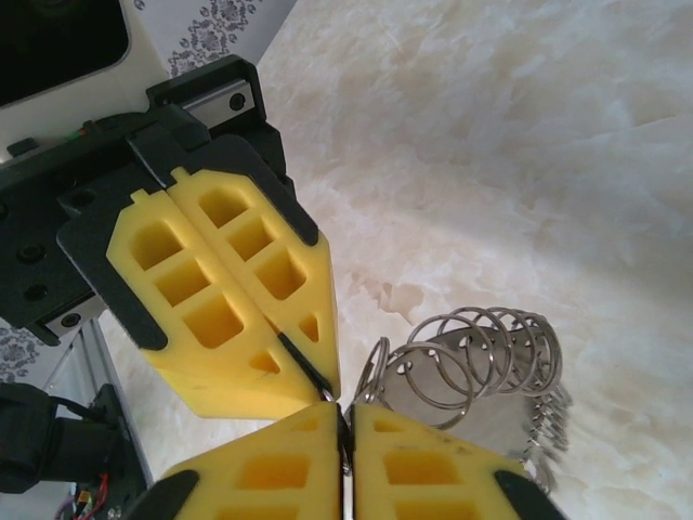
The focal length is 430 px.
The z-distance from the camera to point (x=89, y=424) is 46 centimeters.
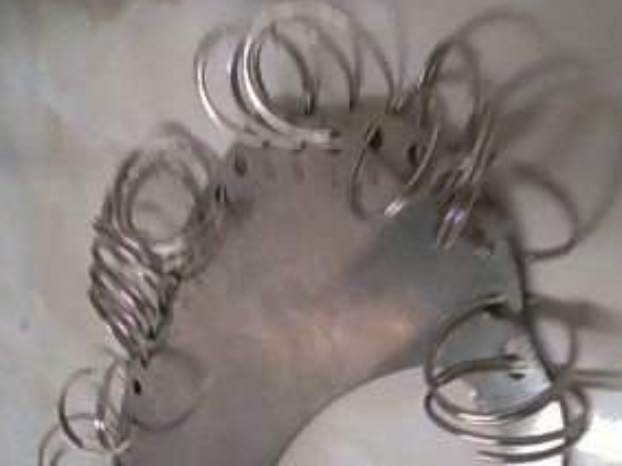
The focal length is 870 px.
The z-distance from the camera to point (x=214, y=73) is 18 centimeters.
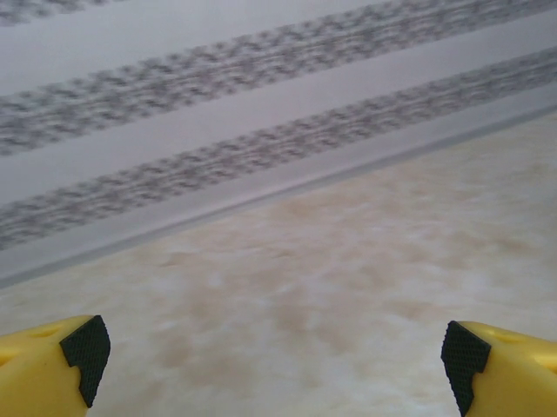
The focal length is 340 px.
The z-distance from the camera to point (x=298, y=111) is 52 centimeters.
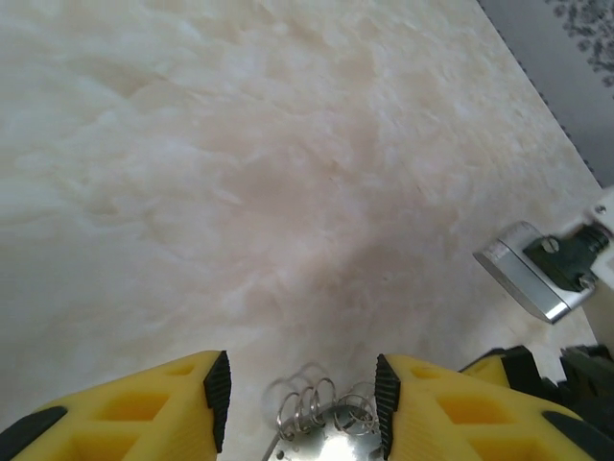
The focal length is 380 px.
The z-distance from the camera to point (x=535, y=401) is 7 centimeters.
